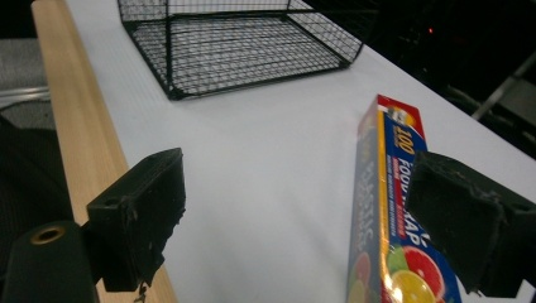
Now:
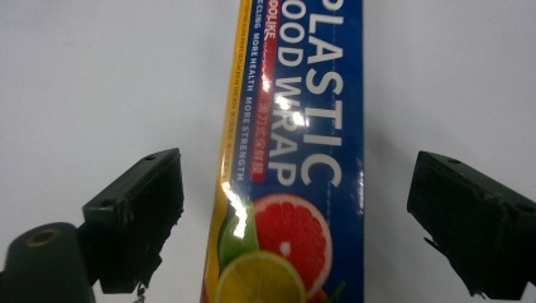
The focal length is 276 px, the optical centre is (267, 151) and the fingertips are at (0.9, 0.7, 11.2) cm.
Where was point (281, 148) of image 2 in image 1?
[410, 226]
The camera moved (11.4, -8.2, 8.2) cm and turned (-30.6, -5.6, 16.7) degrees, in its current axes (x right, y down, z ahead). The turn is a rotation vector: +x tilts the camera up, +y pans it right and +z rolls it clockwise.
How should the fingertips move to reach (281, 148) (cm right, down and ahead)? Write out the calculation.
In image 1: (410, 226)
Lens distortion: small
Corrected for the turn = (410, 226) rotated by (30.6, 5.6, -16.7) degrees = (448, 23)
Disparity in x = 448 - 281 = 167 px
Pixels from centre = 448 - 267 = 181 px
Depth = (focal length · move right - pixels from centre · move ahead) / disparity = (276 · 11.4 - 181 · 8.2) / 167 = (3146.4 - 1484.2) / 167 = 1662.2 / 167 = 10.0 cm
Right of the camera = (x - centre x) · depth / focal length = (281 - 267) · 10.0 / 276 = 0.5 cm
Down from the camera = (y - centre y) · depth / focal length = (148 - 151) · 10.0 / 276 = -0.1 cm
From the fingertips = (right, down, depth) - fingertips = (0.5, -0.1, 10.0) - (0.9, 0.7, 11.2) = (-0.4, -0.8, -1.2) cm
Between the fingers? maybe
